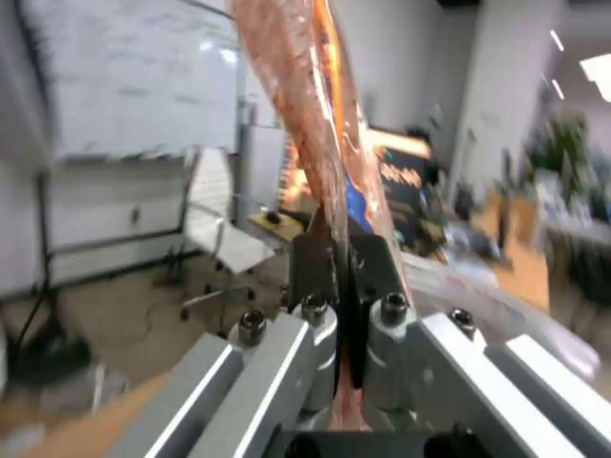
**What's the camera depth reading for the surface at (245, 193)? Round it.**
It's roughly 362 centimetres from the lens.

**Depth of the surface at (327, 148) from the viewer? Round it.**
Around 13 centimetres.

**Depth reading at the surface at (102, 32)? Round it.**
Around 224 centimetres.

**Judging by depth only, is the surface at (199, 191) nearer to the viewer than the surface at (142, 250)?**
Yes.

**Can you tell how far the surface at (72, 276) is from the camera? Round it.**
Around 253 centimetres.

